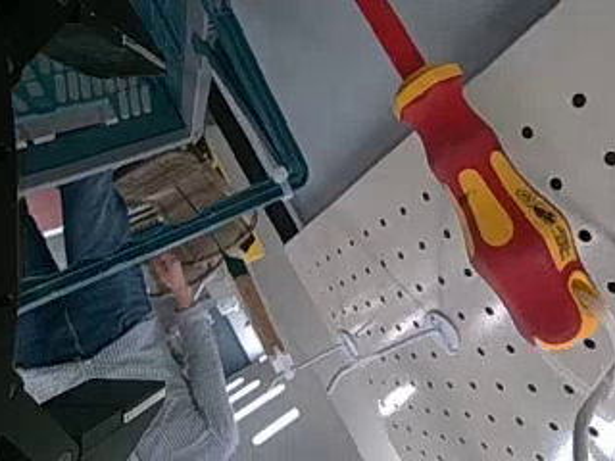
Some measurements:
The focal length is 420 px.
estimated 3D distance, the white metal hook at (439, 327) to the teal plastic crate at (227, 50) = 23.7 centimeters
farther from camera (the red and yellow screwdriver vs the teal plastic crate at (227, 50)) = the teal plastic crate
